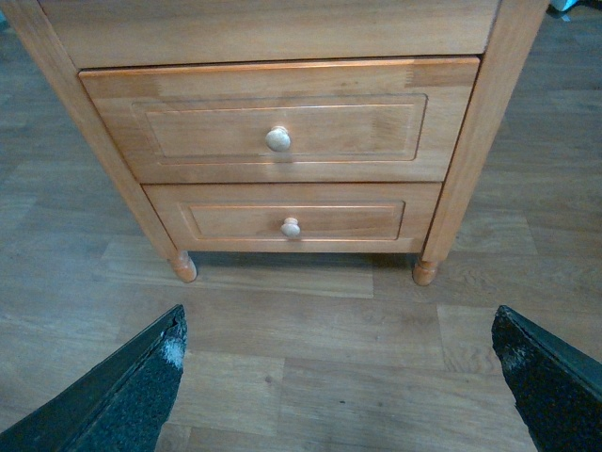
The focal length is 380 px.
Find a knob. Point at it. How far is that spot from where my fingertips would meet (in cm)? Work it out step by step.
Where the fingertips would meet: pixel (331, 314), depth ≈ 10.0 cm
Knob: pixel (277, 138), depth ≈ 38.0 cm
Ahead = object depth - fingertip depth = 38.0 - 10.0 = 28.0 cm
Right of the fingertips ≈ -3.3 cm
Down from the fingertips ≈ -11.6 cm
Straight-line distance = sqrt(ahead^2 + right^2 + down^2) = sqrt(28.0^2 + (-3.3)^2 + (-11.6)^2) = 30.5 cm
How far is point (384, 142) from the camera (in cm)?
39.7
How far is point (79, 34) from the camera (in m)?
0.327
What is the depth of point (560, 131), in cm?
86.9
